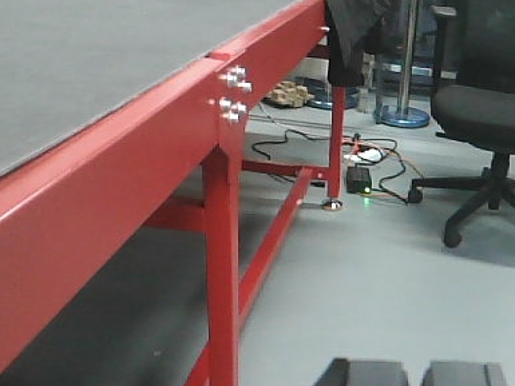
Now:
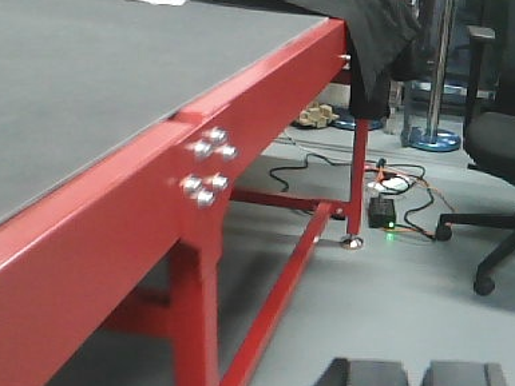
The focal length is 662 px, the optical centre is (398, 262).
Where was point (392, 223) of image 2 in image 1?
[368, 188]
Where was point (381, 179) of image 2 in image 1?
[357, 151]
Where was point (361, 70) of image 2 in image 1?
[339, 40]
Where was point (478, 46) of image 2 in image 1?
[441, 23]
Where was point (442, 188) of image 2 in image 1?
[412, 159]
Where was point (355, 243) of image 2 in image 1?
[334, 205]
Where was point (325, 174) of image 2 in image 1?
[304, 147]
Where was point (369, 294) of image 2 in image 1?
[350, 248]
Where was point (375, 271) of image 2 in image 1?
[354, 229]
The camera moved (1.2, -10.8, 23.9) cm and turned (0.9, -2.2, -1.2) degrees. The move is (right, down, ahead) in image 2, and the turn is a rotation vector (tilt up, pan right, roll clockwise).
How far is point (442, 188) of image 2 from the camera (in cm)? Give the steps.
Same point in image 1: (412, 159)
Lens distortion: small
With the camera's turn undone = (412, 159) rotated by (-0.9, 2.2, 1.2) degrees = (439, 170)
Parallax in y = 170 − 188 = -18 px
Pixels from centre = 170 − 262 = -92 px
Depth = (focal length × move down − pixels from centre × move ahead) / parallax = (662 × (-10.8) − (-92) × 23.9) / (-18) = (-7149.6 − (-2198.8)) / (-18) = -4950.8 / (-18) = 275.0 cm
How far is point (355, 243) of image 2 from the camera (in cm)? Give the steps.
Same point in image 1: (334, 205)
Lens distortion: small
With the camera's turn undone = (334, 205) rotated by (-0.9, 2.2, 1.2) degrees = (361, 215)
Parallax in y = 215 − 243 = -28 px
Pixels from centre = 215 − 262 = -47 px
Depth = (focal length × move down − pixels from centre × move ahead) / parallax = (662 × (-10.8) − (-47) × 23.9) / (-28) = (-7149.6 − (-1123.3)) / (-28) = -6026.3 / (-28) = 215.2 cm
